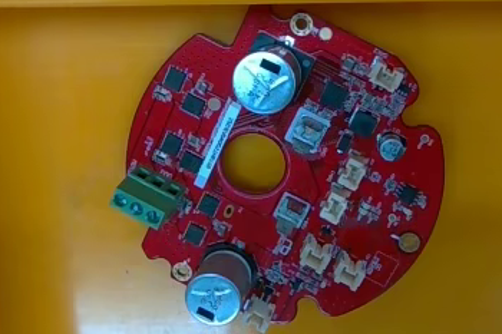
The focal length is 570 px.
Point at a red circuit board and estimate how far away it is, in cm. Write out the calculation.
Position in the image: (375, 221)
Edge pixels: (145, 92), (427, 236)
Size in pixels = √((427 − 145)² + (236 − 92)²) = 317 px
True size ≈ 9.1 cm
Distance from the camera = focal length × true size ÷ size in pixels = 570 × 9.1 ÷ 317 = 16.4 cm
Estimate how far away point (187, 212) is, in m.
0.166
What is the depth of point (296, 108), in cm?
15.7
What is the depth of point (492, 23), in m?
0.161
